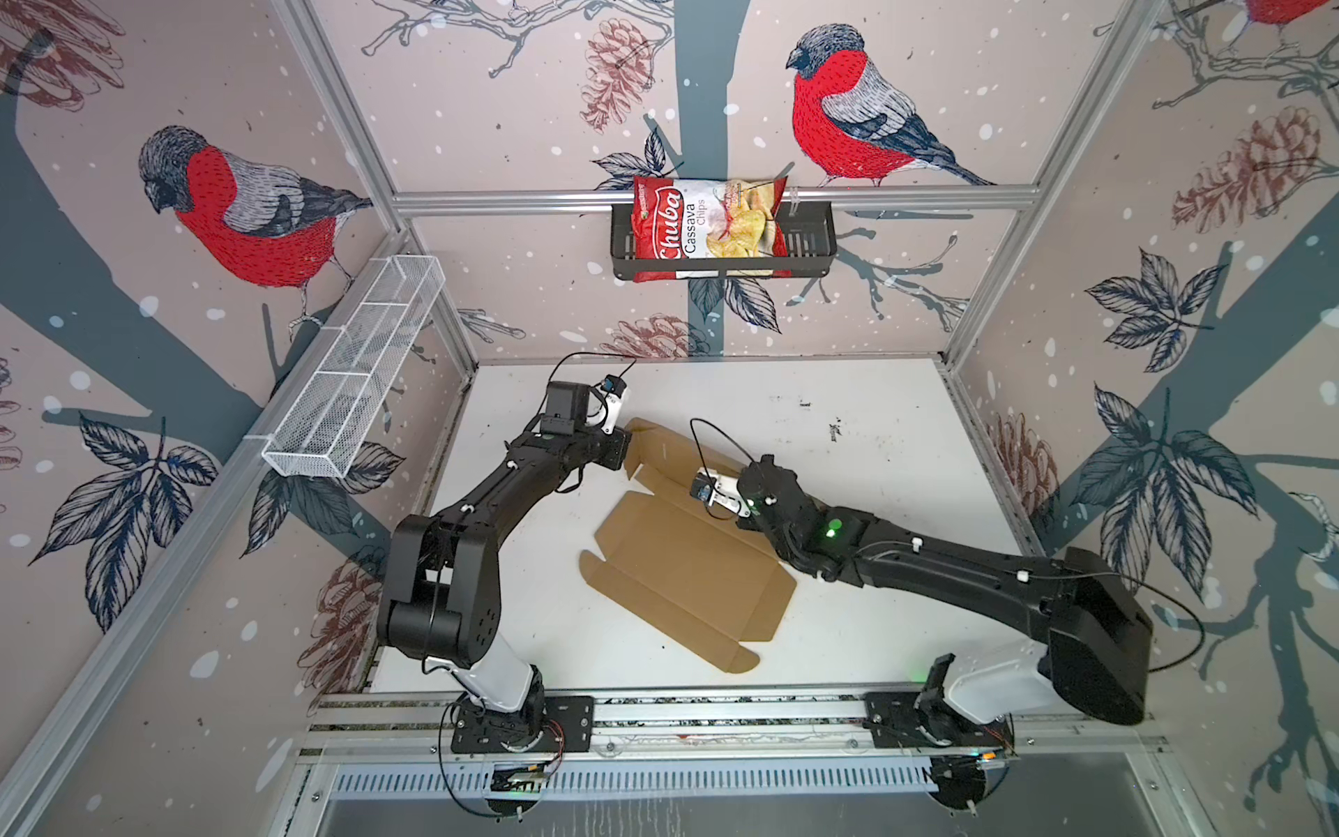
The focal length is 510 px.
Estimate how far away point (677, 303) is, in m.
1.16
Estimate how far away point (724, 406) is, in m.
1.19
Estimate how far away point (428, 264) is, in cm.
89.4
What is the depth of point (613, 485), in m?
1.01
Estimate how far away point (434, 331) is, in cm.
114.2
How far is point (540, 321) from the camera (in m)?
1.19
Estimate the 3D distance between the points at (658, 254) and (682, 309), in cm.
27.9
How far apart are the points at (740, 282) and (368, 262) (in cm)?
72.4
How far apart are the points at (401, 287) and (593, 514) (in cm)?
54.9
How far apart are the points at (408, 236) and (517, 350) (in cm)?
35.3
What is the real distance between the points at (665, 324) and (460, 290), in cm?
46.2
